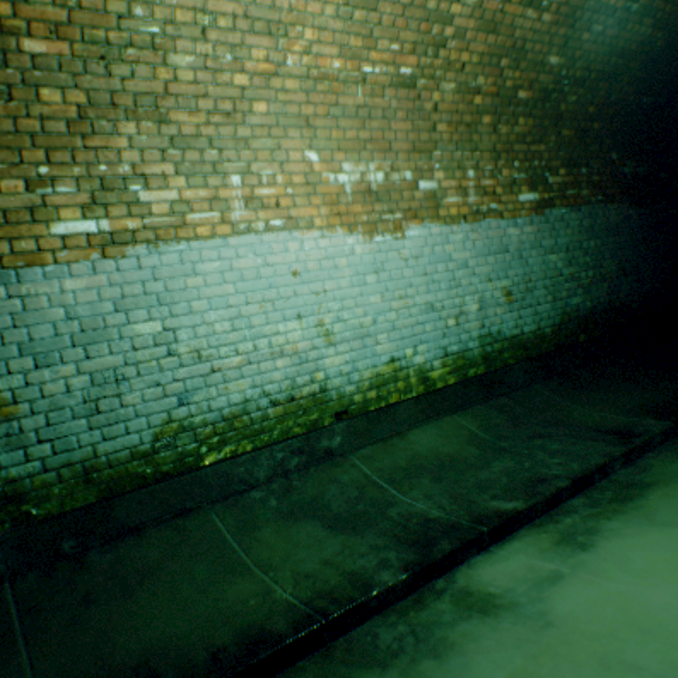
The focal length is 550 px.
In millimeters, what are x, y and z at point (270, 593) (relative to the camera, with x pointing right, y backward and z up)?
(-387, -3015, -1414)

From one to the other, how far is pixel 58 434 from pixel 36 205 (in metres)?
1.47

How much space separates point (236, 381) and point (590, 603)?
102 inches

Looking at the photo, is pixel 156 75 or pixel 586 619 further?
pixel 156 75

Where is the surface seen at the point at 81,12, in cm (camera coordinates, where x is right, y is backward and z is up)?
(-163, -332, 206)

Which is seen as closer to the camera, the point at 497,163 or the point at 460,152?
the point at 460,152

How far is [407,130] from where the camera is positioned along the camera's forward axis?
5309 millimetres

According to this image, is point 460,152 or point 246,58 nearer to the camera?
point 246,58

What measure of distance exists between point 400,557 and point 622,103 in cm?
700

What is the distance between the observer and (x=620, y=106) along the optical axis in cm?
755

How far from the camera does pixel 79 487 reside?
3.40 metres

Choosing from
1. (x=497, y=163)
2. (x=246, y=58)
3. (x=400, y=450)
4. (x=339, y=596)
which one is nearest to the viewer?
(x=339, y=596)

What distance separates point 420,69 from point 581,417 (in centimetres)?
362

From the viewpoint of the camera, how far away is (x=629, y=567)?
3.00m

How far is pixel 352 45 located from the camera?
183 inches

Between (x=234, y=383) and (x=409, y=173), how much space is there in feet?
8.95

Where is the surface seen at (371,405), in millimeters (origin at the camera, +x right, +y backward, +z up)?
(274, -4915, -595)

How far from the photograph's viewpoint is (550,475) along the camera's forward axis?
164 inches

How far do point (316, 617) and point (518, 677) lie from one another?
3.12 feet

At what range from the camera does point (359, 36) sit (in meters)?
4.65

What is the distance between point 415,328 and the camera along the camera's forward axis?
17.4 feet

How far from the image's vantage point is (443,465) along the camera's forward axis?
4478 millimetres

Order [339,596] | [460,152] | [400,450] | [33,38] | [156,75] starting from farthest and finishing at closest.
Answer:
1. [460,152]
2. [400,450]
3. [156,75]
4. [33,38]
5. [339,596]
